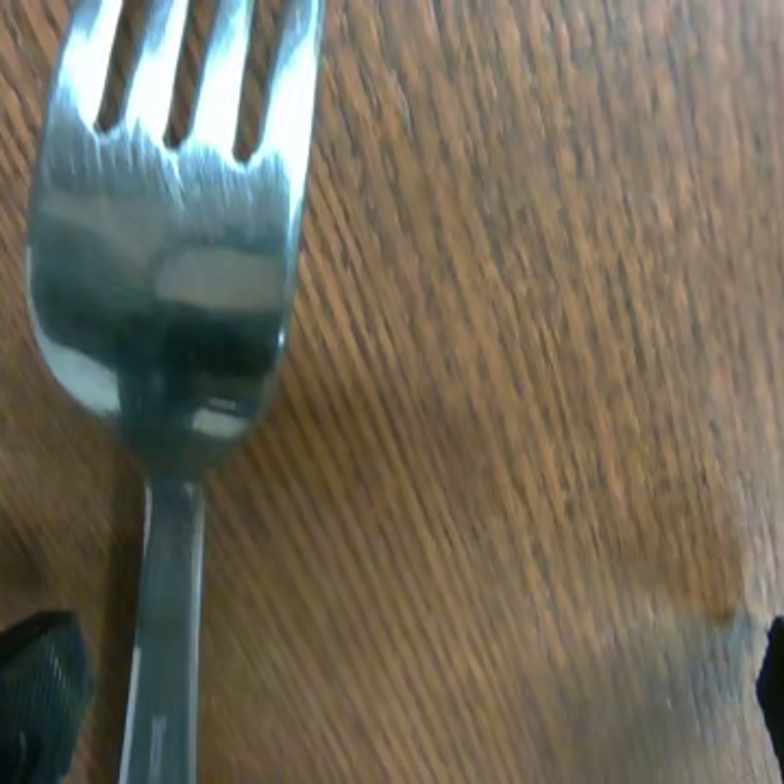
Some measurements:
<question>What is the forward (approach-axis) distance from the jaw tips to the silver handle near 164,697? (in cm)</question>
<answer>0.6 cm.</answer>
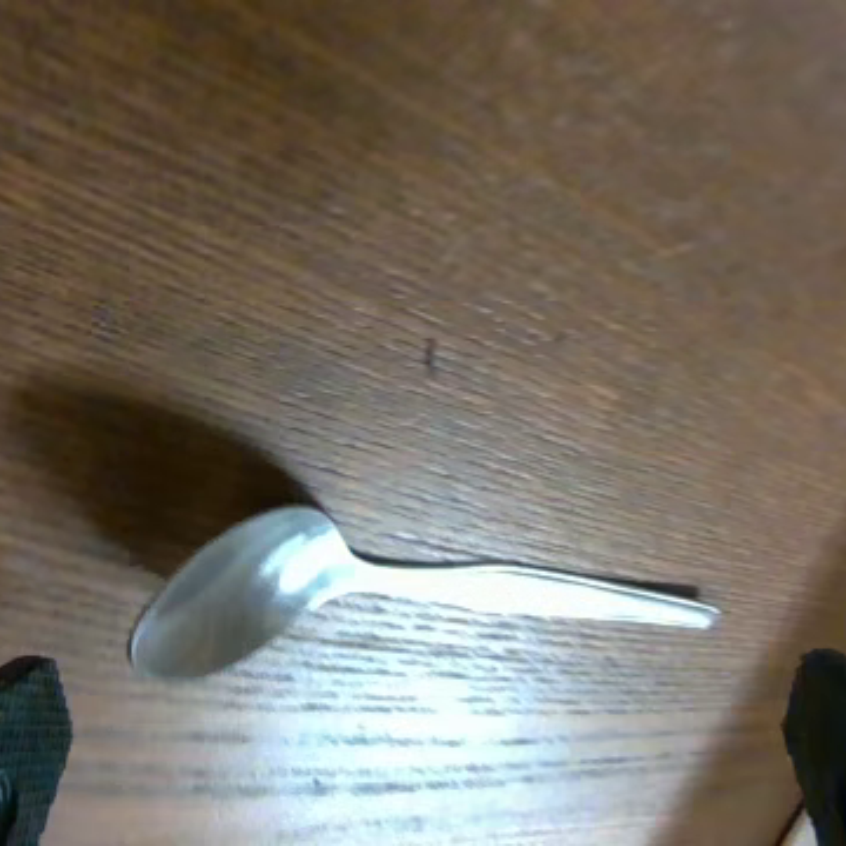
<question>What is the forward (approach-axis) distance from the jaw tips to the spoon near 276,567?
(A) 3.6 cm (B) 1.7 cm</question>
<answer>B</answer>
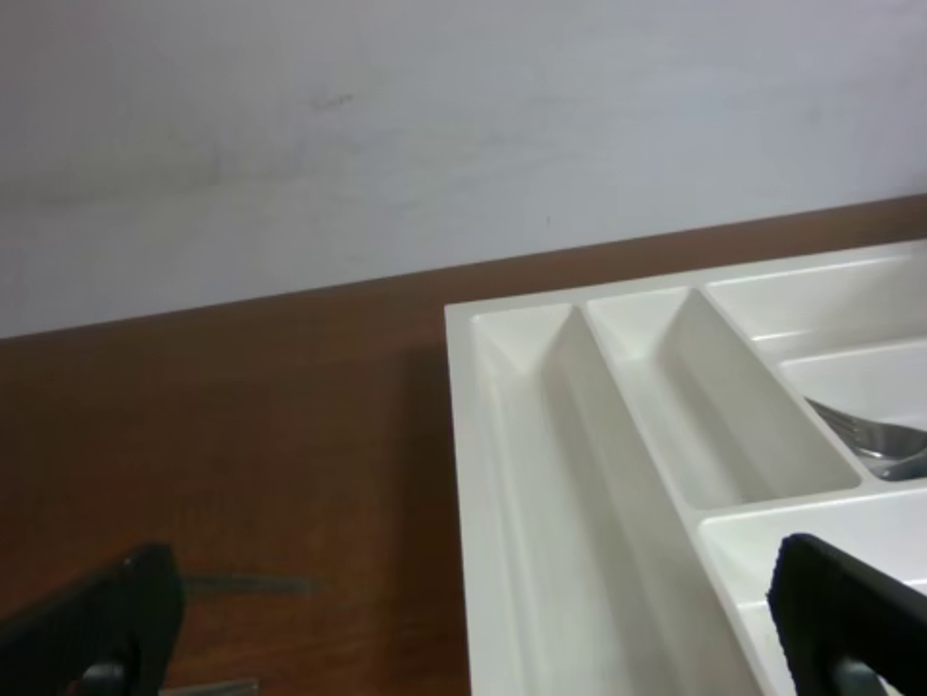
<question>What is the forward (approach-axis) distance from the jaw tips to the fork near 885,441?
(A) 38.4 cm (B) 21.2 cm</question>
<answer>B</answer>
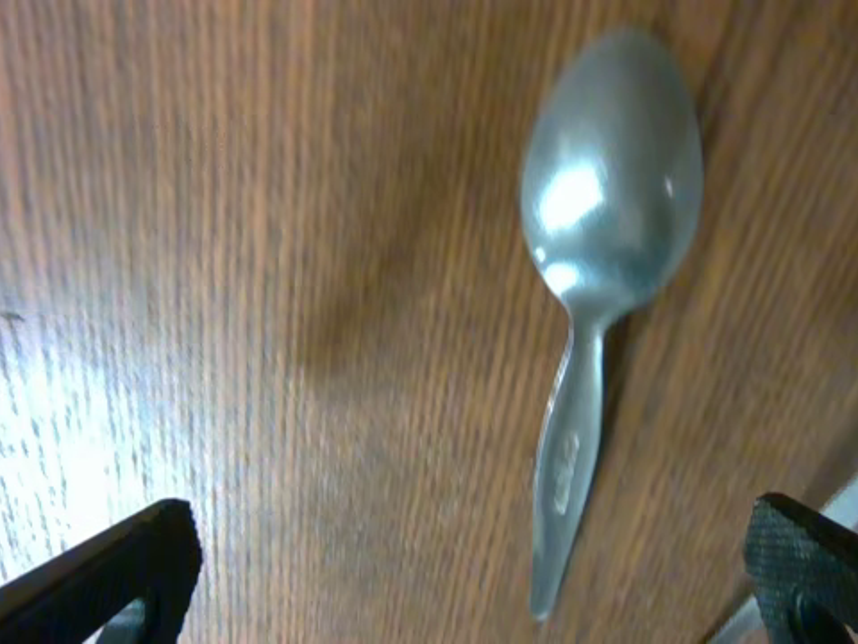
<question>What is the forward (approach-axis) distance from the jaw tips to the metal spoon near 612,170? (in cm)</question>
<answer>2.6 cm.</answer>
